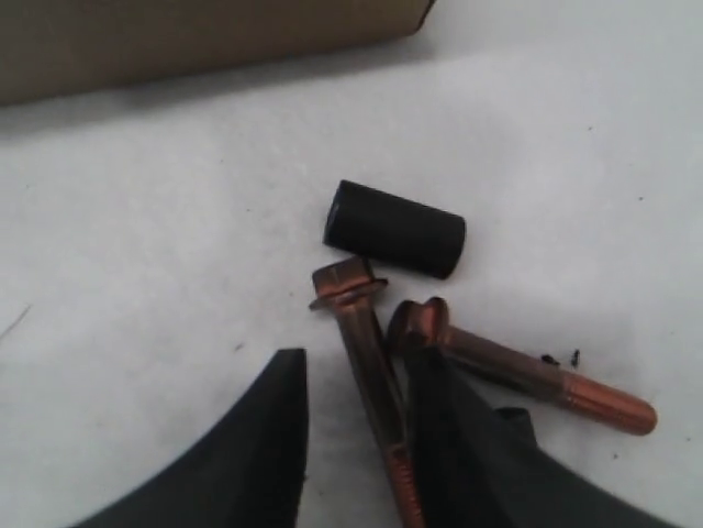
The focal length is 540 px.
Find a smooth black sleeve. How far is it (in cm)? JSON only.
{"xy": [393, 229], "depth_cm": 13.8}
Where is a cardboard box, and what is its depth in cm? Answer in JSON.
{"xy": [165, 33], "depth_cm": 11.8}
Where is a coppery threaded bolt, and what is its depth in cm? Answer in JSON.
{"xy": [349, 288], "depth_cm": 13.5}
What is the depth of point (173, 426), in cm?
13.3
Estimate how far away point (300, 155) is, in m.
0.152
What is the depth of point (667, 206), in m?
0.168
